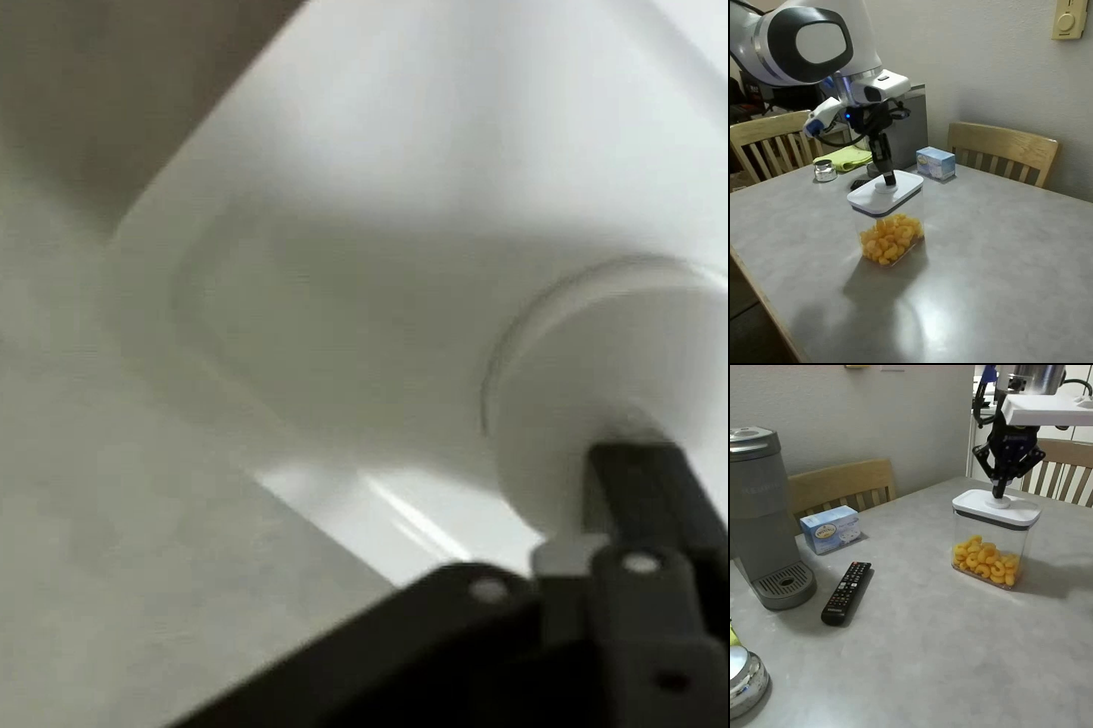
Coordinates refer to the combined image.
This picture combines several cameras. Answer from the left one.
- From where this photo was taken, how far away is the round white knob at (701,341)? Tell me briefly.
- That's 16.5 centimetres.
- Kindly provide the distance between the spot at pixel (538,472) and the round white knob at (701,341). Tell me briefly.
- It comes to 3.4 centimetres.
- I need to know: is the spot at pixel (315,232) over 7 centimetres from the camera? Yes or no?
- yes
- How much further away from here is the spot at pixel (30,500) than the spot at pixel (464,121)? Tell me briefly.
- The spot at pixel (30,500) is 21.7 centimetres farther back.
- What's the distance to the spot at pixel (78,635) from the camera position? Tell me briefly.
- The camera is 40.9 centimetres from the spot at pixel (78,635).
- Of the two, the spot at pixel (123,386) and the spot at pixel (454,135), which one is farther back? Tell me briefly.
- It would be the spot at pixel (123,386).
